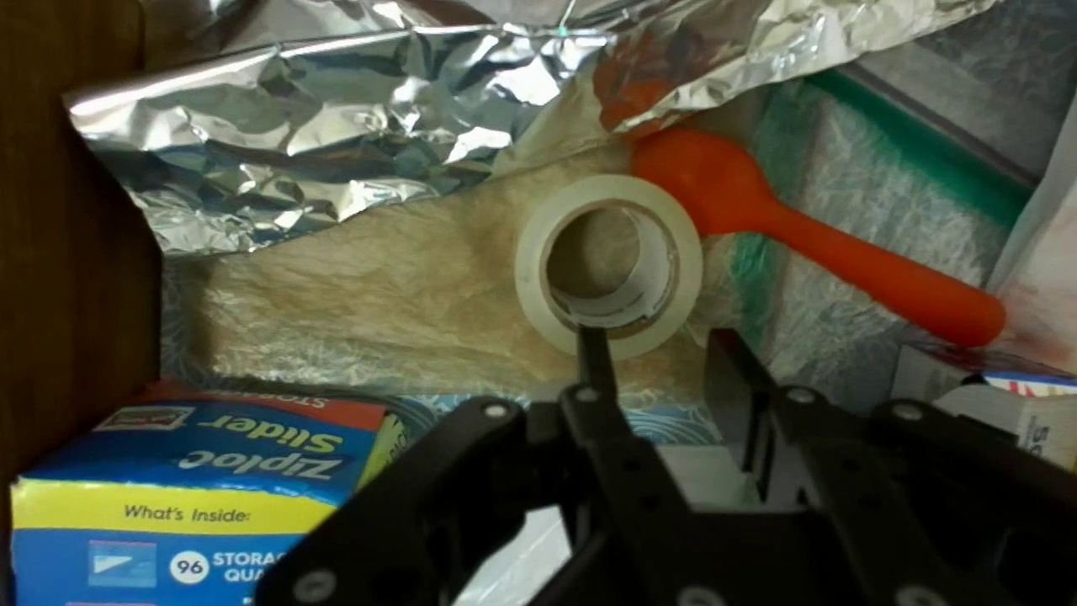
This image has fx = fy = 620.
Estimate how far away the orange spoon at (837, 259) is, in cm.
24.3
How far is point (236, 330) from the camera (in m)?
0.239
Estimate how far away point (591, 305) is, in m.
0.231
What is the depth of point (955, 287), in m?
0.239
